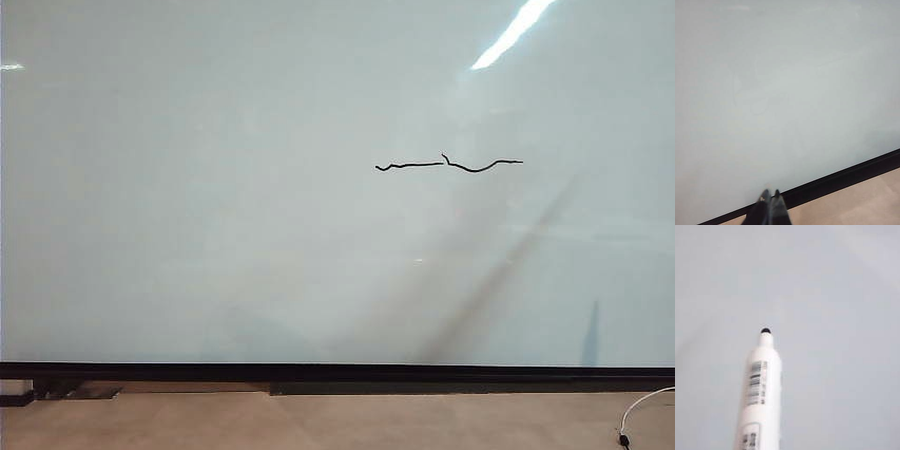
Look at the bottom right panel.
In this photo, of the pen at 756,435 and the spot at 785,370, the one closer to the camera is the pen at 756,435.
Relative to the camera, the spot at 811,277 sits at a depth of 30.5 centimetres.
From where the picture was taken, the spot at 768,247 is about 29.6 centimetres away.
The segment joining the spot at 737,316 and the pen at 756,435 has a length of 21.8 centimetres.
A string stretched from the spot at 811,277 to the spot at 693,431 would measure 17.7 centimetres.
